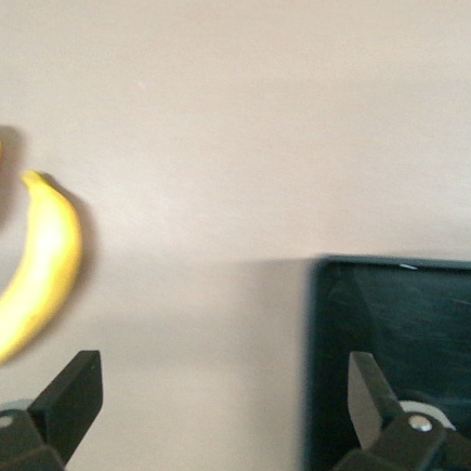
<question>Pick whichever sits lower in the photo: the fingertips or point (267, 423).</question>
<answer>Point (267, 423).</answer>
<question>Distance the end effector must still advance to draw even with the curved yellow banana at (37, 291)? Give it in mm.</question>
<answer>183mm.</answer>
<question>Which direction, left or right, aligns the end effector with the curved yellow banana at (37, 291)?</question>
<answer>Left.</answer>
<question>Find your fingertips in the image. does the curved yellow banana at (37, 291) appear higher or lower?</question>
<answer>Higher.</answer>
